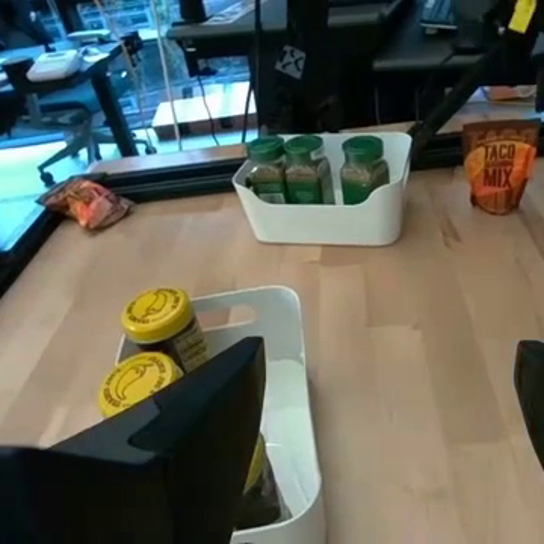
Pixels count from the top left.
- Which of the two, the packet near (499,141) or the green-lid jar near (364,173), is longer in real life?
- the packet
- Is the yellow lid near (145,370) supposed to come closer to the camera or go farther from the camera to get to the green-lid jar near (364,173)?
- farther
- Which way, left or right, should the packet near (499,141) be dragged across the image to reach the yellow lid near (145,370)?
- left
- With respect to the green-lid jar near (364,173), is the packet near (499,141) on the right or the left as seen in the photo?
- right
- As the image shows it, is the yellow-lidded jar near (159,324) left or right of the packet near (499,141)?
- left
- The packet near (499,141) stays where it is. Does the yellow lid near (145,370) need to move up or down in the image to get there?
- up
